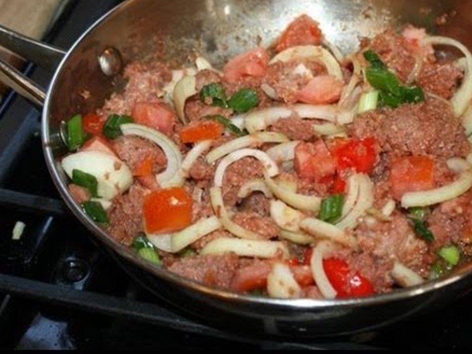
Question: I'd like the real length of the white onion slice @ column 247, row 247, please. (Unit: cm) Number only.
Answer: 4.5

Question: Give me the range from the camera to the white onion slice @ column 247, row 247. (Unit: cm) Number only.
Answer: 64.9

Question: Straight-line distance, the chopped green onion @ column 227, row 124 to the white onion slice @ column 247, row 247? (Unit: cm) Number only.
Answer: 10.0

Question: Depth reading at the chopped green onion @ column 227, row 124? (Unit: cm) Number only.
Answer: 72.4

